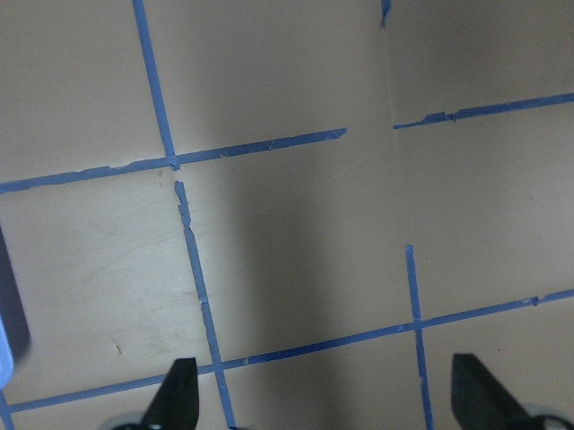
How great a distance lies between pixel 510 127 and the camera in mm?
466

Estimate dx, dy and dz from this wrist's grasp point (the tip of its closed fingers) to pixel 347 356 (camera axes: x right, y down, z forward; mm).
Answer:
(56, 111, 334)

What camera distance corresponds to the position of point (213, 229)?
1.464 feet

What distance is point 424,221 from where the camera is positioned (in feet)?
1.556

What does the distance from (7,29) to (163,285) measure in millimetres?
290

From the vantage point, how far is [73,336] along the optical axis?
0.451m

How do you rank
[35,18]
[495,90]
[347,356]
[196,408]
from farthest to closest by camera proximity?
[347,356]
[495,90]
[35,18]
[196,408]

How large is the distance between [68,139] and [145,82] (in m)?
0.095

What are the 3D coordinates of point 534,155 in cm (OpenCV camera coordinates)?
(27.9, -6.8, 47.6)

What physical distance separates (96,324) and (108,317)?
0.052 ft

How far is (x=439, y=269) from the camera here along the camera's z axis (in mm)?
488

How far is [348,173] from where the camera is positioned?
0.452 m

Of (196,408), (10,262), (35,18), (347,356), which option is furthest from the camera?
(347,356)

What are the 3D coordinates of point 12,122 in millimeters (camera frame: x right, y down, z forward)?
(-272, -90, 403)

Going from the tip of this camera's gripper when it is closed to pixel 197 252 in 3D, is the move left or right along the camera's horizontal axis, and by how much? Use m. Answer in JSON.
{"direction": "left", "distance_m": 0.113}

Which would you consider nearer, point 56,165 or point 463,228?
point 56,165

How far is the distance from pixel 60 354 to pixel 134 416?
0.109 meters

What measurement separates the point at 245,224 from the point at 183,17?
21.5 centimetres

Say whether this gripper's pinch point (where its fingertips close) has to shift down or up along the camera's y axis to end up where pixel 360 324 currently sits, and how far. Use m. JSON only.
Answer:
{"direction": "down", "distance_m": 0.072}

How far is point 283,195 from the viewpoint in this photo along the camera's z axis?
1.472 feet

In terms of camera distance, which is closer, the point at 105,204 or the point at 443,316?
the point at 105,204

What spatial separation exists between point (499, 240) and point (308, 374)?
0.909 feet

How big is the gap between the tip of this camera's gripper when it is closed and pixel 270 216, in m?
0.298

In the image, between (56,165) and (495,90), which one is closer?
(56,165)

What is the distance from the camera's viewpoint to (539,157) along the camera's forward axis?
0.477 m

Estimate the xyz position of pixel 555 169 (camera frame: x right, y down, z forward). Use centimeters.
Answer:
(30.9, -5.2, 48.2)

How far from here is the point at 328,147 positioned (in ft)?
1.458
